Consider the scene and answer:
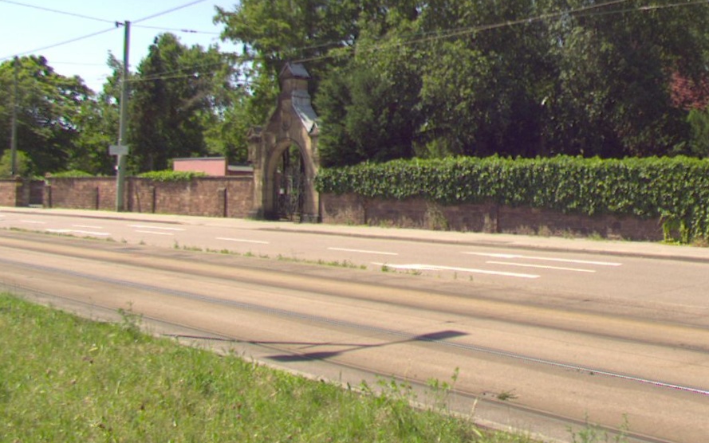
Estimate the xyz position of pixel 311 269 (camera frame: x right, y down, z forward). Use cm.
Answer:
(-79, 90, 1601)

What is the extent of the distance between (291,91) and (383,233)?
11266 millimetres

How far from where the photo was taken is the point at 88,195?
51.8 m

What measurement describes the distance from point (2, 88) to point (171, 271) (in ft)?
244

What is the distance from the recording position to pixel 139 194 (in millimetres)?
46522

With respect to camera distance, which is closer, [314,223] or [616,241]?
[616,241]

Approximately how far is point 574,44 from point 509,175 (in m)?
7.88

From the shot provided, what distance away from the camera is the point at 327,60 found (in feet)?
122

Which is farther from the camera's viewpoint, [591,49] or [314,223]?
[314,223]

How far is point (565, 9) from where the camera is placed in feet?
111

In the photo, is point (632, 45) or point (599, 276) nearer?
point (599, 276)

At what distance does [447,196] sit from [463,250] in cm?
718

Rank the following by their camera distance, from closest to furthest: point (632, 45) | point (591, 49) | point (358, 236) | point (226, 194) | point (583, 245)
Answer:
point (583, 245)
point (358, 236)
point (632, 45)
point (591, 49)
point (226, 194)

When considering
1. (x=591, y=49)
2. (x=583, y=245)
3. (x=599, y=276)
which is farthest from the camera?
(x=591, y=49)

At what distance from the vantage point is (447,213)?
27726mm

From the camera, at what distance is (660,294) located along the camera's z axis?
1193 centimetres

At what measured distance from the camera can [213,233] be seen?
95.5 feet

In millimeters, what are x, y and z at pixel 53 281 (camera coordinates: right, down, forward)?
(-4782, 914, 14202)

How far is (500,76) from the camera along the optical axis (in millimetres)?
28513

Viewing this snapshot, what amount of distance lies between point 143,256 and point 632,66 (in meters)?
18.3

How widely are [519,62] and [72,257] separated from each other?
18915mm

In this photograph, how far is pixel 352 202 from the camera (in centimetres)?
3196

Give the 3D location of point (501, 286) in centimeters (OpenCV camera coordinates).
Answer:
(239, 104, 1286)
